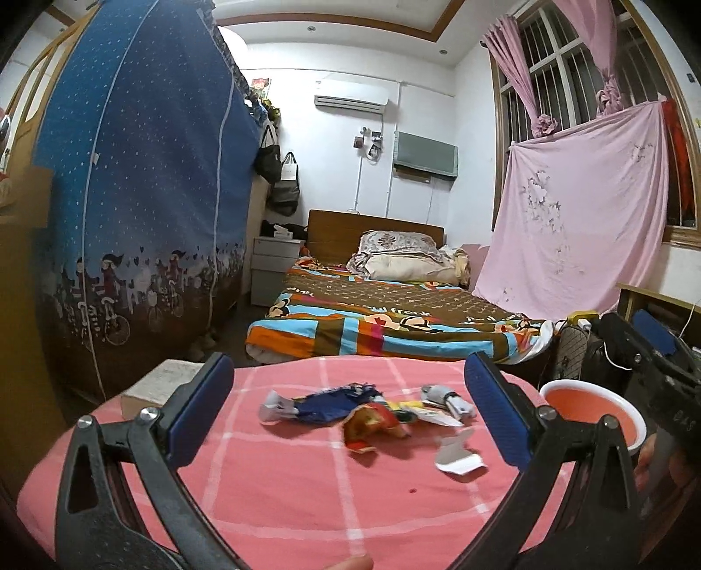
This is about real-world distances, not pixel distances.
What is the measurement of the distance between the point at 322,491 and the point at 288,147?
116.06 inches

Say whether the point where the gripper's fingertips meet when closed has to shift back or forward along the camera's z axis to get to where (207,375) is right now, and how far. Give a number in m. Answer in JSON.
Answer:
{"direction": "back", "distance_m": 0.045}

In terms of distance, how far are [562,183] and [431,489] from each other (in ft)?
5.816

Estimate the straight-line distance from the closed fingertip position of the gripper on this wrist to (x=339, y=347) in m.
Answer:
0.617

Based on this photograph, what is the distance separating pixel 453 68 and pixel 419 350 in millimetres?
3638

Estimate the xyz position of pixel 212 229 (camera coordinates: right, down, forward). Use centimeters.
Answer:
(-65.0, -24.1, 119.0)

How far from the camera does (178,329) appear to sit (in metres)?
0.912

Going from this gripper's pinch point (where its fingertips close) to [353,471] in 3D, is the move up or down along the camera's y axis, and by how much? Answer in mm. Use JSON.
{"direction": "down", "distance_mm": 130}

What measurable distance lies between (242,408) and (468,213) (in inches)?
103.25

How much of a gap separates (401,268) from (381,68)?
2461mm

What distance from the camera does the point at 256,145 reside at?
1745mm

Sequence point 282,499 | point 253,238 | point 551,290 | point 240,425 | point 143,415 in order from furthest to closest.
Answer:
point 253,238 → point 551,290 → point 240,425 → point 282,499 → point 143,415

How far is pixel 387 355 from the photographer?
0.753m

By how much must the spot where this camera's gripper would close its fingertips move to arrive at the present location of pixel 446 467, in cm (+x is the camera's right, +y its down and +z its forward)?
(9.3, 13.8, 6.0)

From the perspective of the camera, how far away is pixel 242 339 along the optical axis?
1595 millimetres

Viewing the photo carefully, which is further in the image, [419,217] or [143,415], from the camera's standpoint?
[419,217]

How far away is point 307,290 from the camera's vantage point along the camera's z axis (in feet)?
4.487

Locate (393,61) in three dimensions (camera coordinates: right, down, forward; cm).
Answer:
(59.0, -268.3, 247.2)

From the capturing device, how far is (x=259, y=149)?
1814 mm

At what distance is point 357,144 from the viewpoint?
8.606 feet

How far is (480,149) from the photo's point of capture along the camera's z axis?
212.8 cm

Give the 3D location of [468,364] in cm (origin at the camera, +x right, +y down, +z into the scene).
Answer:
(5.4, 3.7, 10.5)

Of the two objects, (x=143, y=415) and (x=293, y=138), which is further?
(x=293, y=138)

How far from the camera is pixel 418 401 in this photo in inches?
11.60

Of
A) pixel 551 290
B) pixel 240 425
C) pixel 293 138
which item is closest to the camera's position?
pixel 240 425

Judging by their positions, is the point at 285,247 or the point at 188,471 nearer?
the point at 188,471

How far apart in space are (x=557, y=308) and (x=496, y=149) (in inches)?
57.10
